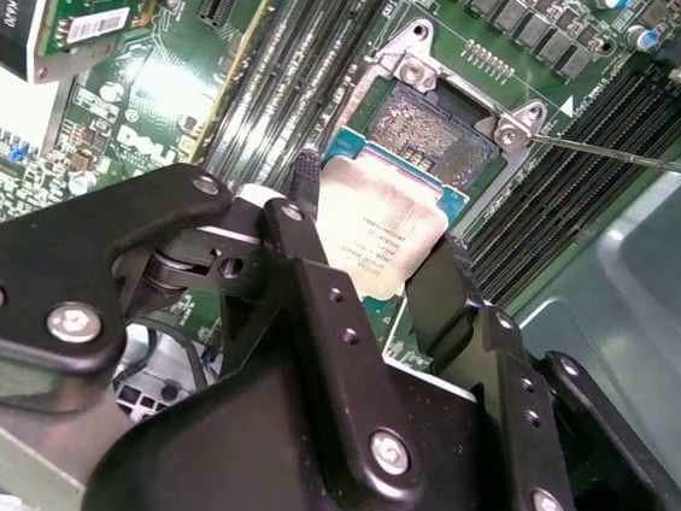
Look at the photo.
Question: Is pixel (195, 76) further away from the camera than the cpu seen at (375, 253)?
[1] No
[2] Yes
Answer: [2] Yes

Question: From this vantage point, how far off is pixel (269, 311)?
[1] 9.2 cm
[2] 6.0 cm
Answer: [1] 9.2 cm

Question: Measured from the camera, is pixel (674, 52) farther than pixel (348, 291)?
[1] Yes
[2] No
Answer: [1] Yes

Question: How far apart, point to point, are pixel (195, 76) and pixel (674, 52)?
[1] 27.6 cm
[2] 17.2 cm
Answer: [2] 17.2 cm

